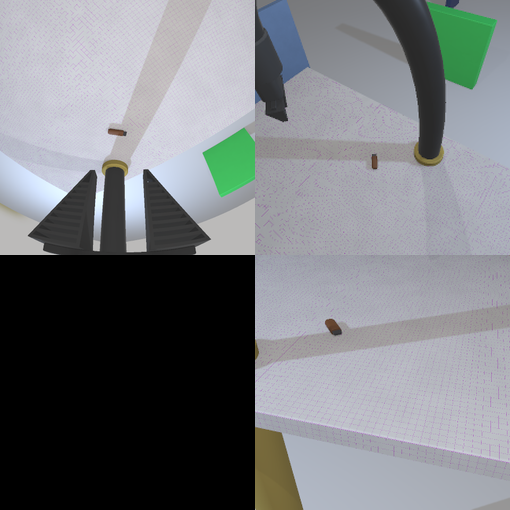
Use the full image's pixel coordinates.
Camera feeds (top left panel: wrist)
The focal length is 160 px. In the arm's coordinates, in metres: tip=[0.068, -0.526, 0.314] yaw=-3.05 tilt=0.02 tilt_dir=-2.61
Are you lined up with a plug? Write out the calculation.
Plug: at (117, 132)
Spot straight below the gripper: (122, 68)
Error right in the picture ≈ -0.022 m
Error up in the picture ≈ -0.171 m
Picture right, in the arm's axes = (cos(yaw), sin(yaw)) = (cos(-3.05), sin(-3.05)) = (-0.996, -0.091)
Picture up, in the arm's axes = (-sin(yaw), cos(yaw)) = (0.091, -0.996)
Move = error right · picture right + error up · picture up = -0.022 · (-0.996, -0.091) + (-0.171) · (0.091, -0.996) = (0.006, 0.172) m
Goal = tip + move = (0.068, -0.526) + (0.006, 0.172) = (0.074, -0.354) m
Length of the move = √(0.006² + 0.172²) = 0.172 m
Lined up (within 0.02 m)? 0.172 ≥ 0.02, so no
